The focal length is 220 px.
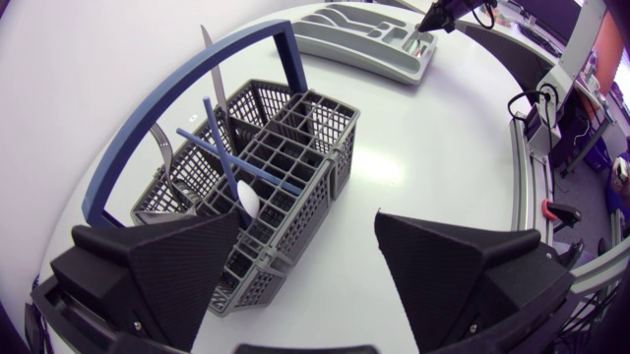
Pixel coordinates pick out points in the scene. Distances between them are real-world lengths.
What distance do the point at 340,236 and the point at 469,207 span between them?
0.194m

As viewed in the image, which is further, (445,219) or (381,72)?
(381,72)

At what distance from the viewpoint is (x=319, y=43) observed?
0.436 meters

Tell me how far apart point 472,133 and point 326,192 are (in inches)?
12.29

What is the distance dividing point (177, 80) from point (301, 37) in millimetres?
419

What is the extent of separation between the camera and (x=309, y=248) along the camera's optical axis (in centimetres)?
25.7

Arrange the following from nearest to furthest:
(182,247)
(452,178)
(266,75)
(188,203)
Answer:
1. (182,247)
2. (188,203)
3. (452,178)
4. (266,75)

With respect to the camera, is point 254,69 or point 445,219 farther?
point 254,69

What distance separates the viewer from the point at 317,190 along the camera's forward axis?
19.7 centimetres

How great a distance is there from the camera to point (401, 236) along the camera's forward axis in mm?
78

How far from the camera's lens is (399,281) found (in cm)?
8.0

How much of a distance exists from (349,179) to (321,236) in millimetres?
89

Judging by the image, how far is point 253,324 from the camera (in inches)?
8.18

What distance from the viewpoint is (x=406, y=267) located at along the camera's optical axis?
0.074 m

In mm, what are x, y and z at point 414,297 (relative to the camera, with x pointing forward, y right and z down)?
(66, 42, 53)

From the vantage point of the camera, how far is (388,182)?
0.963 feet

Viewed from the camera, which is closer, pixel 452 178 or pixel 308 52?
pixel 452 178

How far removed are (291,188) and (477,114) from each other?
16.29 inches

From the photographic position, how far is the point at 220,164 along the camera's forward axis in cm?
23.1

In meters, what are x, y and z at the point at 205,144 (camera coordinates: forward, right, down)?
(0.135, -0.065, -0.011)

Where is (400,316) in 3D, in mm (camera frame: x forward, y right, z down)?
(194, 109, 180)

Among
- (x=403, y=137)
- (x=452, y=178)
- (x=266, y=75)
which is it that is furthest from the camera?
(x=266, y=75)

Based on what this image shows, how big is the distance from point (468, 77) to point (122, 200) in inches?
32.10
